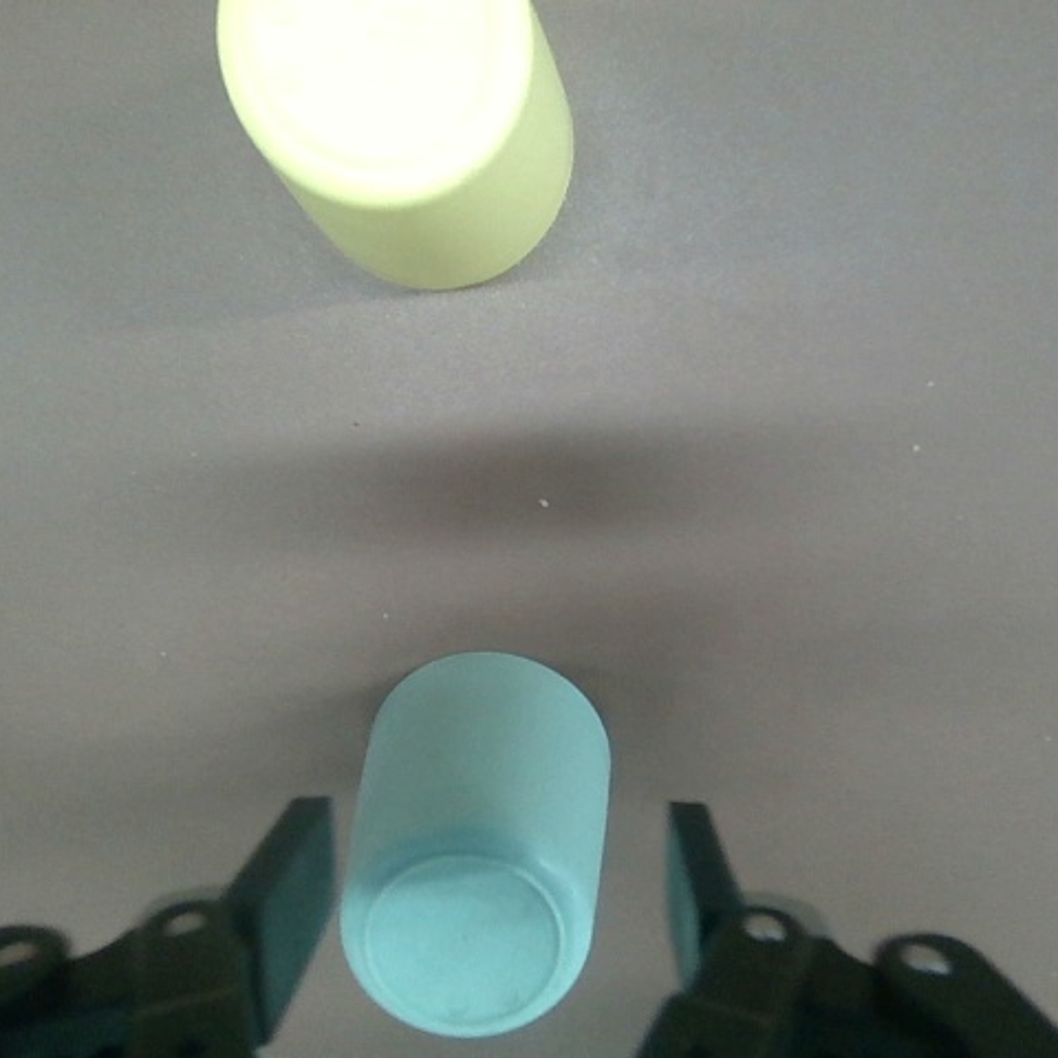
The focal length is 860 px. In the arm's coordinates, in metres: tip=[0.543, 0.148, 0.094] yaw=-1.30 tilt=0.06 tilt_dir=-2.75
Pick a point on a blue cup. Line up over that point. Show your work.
Blue cup: at (483, 787)
Going straight down, the gripper lands at: (510, 782)
Error right in the image ≈ -0.006 m
Error up in the image ≈ 0.001 m
Image right, in the arm's axes = (cos(yaw), sin(yaw)) = (cos(-1.30), sin(-1.30)) = (0.267, -0.964)
Image up, in the arm's axes = (-sin(yaw), cos(yaw)) = (0.964, 0.267)
Move = error right × image right + error up × image up = -0.006 × (0.267, -0.964) + 0.001 × (0.964, 0.267) = (-0.001, 0.006) m
Goal = tip + move = (0.543, 0.148) + (-0.001, 0.006) = (0.542, 0.154) m
Distance to move = √((-0.001)² + 0.006²) = 0.006 m
Already lined up (within 0.02 m)? 0.006 < 0.02, so yes
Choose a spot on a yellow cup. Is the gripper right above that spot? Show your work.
Yellow cup: at (411, 120)
Going straight down, the gripper lands at: (510, 782)
Error right in the image ≈ -0.014 m
Error up in the image ≈ 0.134 m
Image right, in the arm's axes = (cos(yaw), sin(yaw)) = (cos(-1.30), sin(-1.30)) = (0.267, -0.964)
Image up, in the arm's axes = (-sin(yaw), cos(yaw)) = (0.964, 0.267)
Move = error right × image right + error up × image up = -0.014 × (0.267, -0.964) + 0.134 × (0.964, 0.267) = (0.125, 0.049) m
Goal = tip + move = (0.543, 0.148) + (0.125, 0.049) = (0.668, 0.197) m
Distance to move = √(0.125² + 0.049²) = 0.134 m
Lined up (within 0.02 m)? 0.134 ≥ 0.02, so no
